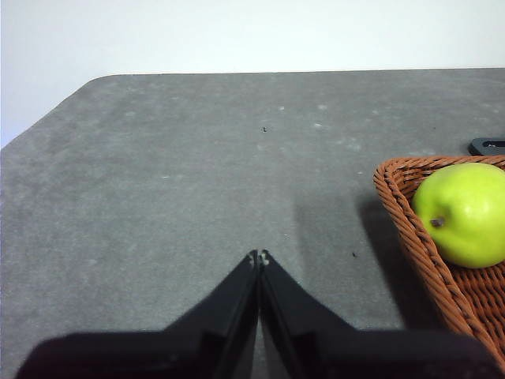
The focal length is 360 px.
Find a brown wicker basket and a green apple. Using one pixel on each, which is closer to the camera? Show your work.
Brown wicker basket: at (472, 317), depth ≈ 17.2 cm
Green apple: at (458, 203), depth ≈ 23.1 cm
Compare the depths: 17.2 < 23.1
Closer: brown wicker basket
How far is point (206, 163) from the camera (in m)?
0.43
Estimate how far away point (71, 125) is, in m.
0.53
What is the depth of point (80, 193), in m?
0.38
